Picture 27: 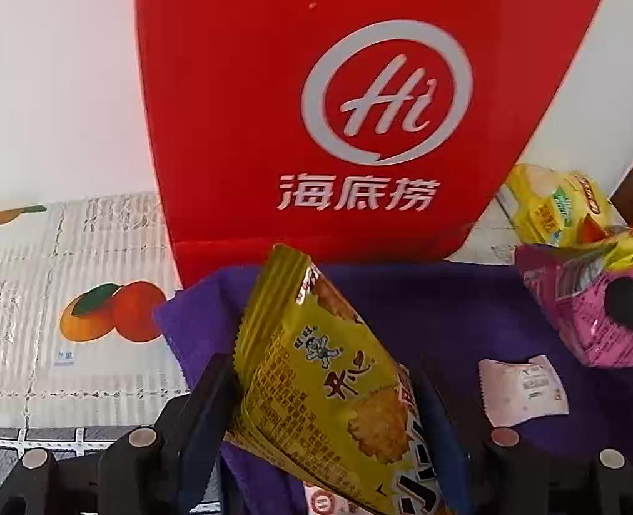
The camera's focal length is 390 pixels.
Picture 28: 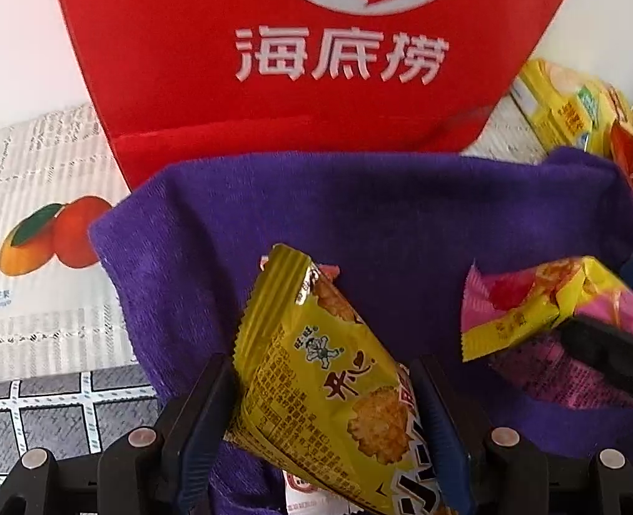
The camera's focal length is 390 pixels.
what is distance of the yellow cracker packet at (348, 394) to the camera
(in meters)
~0.087 m
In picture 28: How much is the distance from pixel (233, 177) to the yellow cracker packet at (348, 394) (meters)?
~0.126 m
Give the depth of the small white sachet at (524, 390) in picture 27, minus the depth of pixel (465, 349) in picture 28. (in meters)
0.075 m
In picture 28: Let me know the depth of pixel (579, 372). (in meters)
~0.118 m
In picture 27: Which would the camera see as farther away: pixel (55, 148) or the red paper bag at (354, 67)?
pixel (55, 148)
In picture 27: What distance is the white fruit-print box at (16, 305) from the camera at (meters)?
~0.224 m
